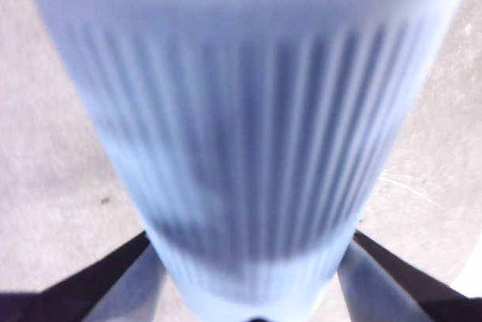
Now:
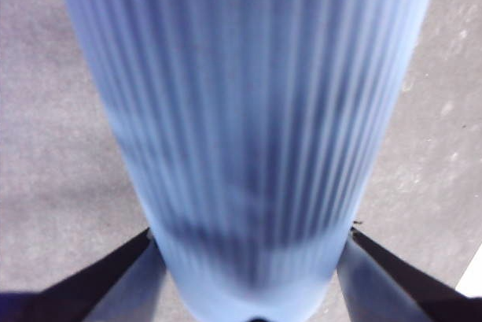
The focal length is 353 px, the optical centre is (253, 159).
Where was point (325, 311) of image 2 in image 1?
hidden
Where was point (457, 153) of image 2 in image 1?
[476, 30]
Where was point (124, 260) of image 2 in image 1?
on the gripper
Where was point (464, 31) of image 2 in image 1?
out of view
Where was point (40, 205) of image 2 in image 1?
out of view
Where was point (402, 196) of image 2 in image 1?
[419, 90]
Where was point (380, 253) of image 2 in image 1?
on the gripper
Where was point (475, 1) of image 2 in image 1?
out of view
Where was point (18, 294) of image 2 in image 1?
on the gripper
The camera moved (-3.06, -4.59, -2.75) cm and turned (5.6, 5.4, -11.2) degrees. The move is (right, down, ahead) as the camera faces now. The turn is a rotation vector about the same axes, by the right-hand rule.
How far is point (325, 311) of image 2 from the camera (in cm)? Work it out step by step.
Match in image 1: hidden, so can't triangulate
Estimated depth ~ 45.6 cm
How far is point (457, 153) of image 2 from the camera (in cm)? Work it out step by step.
Match in image 1: (476, 30)
Lens distortion: small
Corrected for the turn = (476, 30) rotated by (-5.6, -5.4, 11.2) degrees = (443, 112)
Parallax in y = 112 - 153 = -41 px
Pixels from centre = 112 - 159 = -47 px
Depth = (focal length * move down - pixels from centre * move ahead) / parallax = (353 * (-4.59) - (-47) * (-2.75)) / (-41) = (-1620.27 - 129.25) / (-41) = -1749.52 / (-41) = 42.7 cm
